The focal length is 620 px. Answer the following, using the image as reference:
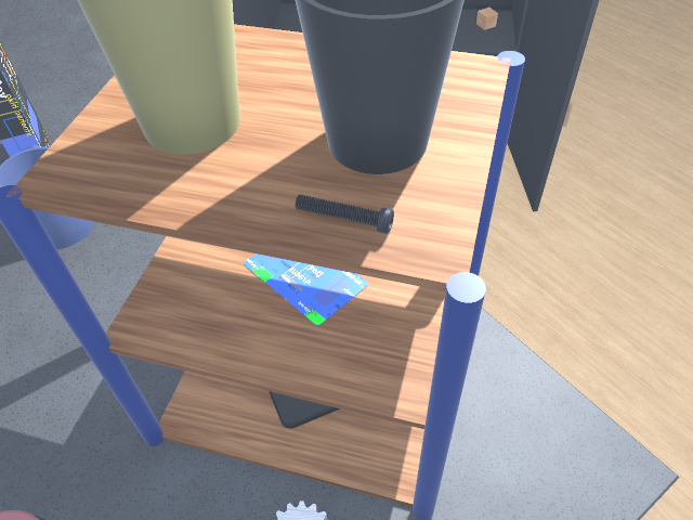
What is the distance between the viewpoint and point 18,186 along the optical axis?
33.4 centimetres

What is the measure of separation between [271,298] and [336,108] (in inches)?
7.78

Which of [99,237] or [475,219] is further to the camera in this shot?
[99,237]

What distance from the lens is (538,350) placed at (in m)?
1.526

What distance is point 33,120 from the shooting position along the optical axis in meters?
0.763

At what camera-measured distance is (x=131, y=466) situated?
0.541 m

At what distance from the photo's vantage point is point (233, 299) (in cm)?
46.4

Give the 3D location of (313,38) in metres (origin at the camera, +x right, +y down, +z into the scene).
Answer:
(-0.015, -0.099, 0.277)

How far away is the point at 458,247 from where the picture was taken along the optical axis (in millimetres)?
297

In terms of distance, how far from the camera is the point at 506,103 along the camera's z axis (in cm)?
41.6

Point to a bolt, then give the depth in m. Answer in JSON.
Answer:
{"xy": [348, 212], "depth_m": 0.302}

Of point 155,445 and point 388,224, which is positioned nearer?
point 388,224

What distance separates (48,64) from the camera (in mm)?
960

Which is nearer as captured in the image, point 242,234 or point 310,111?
point 242,234

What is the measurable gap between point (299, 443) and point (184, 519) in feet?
0.365

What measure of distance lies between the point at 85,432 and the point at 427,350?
0.336 m

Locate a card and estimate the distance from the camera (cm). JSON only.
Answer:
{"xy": [308, 285], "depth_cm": 47.0}

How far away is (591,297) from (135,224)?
1514 mm

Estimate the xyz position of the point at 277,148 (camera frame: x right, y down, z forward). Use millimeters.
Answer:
(-39, -62, 348)
